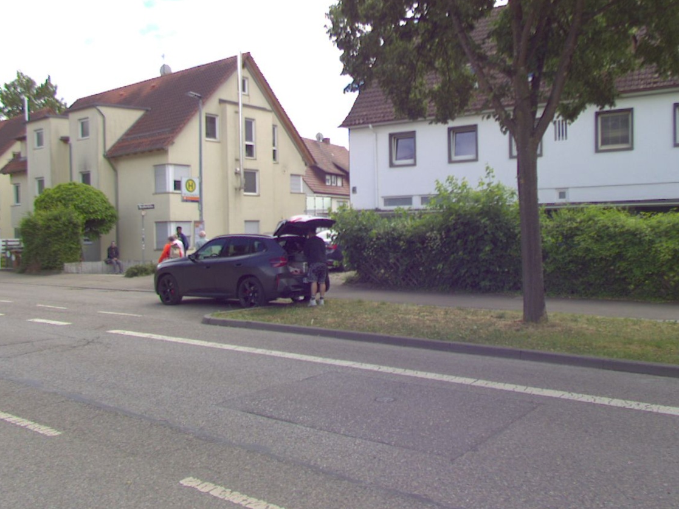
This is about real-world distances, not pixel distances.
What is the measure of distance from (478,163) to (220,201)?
48.1 ft

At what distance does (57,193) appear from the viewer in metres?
28.7

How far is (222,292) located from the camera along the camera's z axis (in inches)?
538

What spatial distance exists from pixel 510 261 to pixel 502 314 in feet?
10.0

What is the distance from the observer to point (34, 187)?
36373 millimetres

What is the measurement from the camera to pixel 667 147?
66.9 feet

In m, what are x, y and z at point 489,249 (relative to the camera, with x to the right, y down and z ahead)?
(3.41, -0.12, 13.76)

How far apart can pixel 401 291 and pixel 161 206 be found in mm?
18351

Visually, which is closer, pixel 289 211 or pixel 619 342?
pixel 619 342

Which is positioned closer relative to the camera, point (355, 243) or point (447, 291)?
point (447, 291)

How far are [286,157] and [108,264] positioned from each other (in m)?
12.6

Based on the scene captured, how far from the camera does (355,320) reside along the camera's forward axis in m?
11.0

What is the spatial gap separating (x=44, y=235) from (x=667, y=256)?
24.9 meters

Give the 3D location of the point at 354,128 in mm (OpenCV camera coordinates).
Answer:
(653, -5369, 26332)

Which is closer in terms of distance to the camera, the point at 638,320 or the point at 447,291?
the point at 638,320

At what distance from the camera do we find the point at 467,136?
89.9 ft

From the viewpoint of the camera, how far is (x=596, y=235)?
41.2ft

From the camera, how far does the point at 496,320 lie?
10296mm

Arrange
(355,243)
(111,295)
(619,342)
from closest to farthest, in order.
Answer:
(619,342) → (355,243) → (111,295)

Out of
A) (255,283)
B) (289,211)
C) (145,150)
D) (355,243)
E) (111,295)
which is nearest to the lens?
(255,283)

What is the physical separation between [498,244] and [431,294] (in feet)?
6.57

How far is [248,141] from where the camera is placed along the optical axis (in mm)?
34582

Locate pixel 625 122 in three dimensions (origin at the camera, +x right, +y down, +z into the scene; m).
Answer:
(10.17, -4.54, 21.25)
